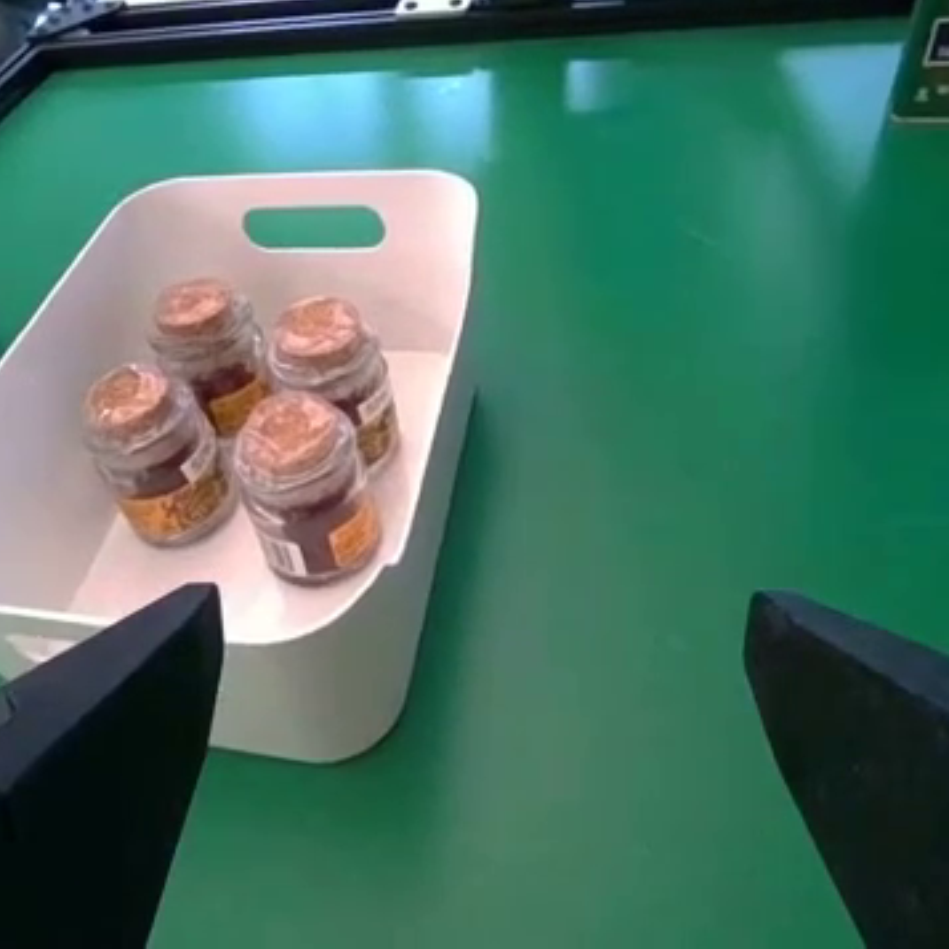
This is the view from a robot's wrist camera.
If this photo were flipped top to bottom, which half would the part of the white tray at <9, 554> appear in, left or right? left
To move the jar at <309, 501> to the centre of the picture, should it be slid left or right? right
